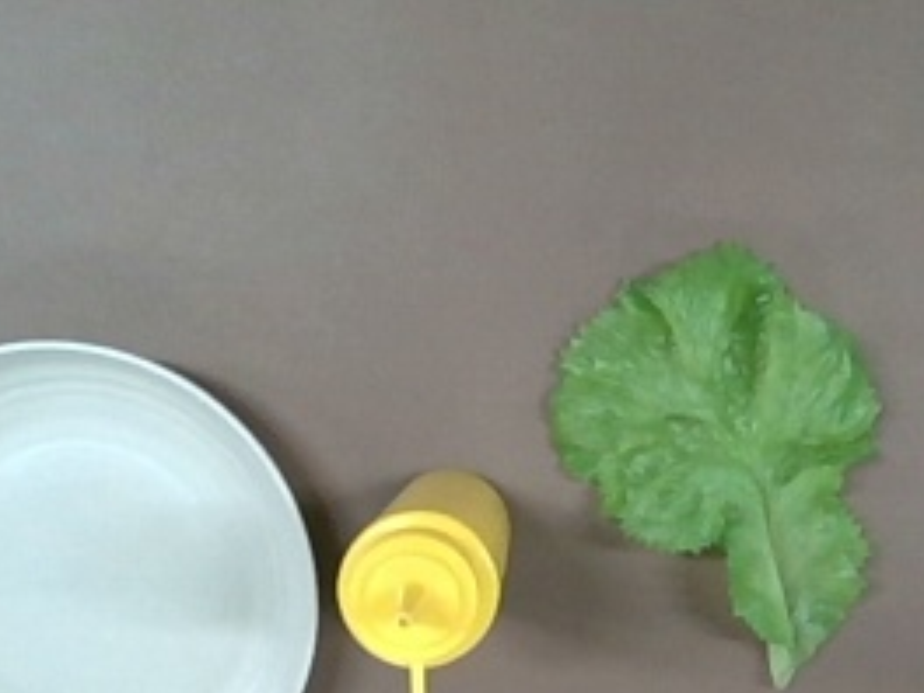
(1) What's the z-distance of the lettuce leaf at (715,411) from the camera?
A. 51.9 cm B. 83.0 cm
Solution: A. 51.9 cm
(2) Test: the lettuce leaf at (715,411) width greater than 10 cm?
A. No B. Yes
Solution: B. Yes
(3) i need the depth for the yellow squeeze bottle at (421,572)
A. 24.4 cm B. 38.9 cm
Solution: B. 38.9 cm
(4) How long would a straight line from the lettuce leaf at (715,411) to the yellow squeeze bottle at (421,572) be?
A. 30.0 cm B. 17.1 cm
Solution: B. 17.1 cm
